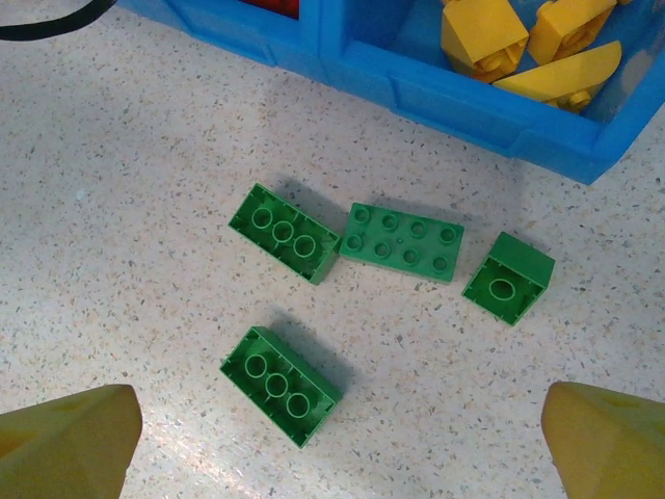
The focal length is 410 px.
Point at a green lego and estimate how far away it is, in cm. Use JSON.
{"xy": [285, 387], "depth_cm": 23.0}
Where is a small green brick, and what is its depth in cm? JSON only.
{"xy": [414, 244], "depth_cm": 22.3}
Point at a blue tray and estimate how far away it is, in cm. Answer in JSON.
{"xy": [372, 49], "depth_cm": 20.9}
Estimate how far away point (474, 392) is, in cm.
22.1
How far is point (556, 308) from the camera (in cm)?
21.9
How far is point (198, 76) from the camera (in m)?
0.297
